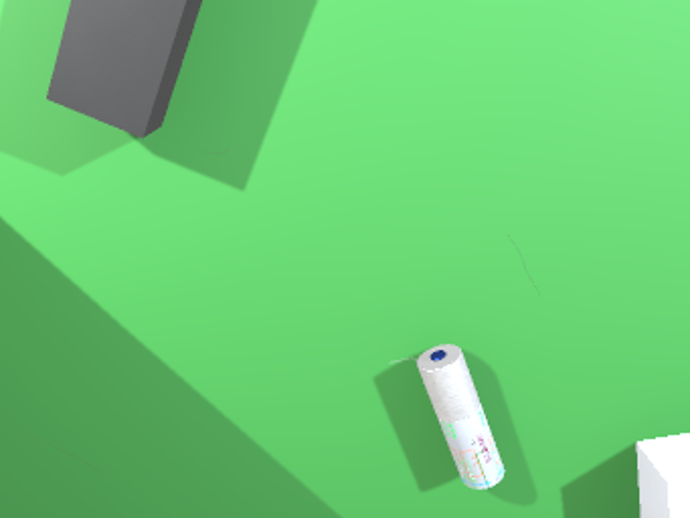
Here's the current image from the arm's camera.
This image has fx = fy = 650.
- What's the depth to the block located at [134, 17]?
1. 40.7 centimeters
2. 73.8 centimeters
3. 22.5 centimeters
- 3.
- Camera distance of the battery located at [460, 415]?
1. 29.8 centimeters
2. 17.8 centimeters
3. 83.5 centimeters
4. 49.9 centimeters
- 1.
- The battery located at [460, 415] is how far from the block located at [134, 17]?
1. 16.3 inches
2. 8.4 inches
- 2.
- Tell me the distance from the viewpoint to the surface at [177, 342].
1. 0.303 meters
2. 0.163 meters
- 1.
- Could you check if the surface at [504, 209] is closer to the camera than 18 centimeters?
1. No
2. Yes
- 1.
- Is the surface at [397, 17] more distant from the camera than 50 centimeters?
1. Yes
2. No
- 2.
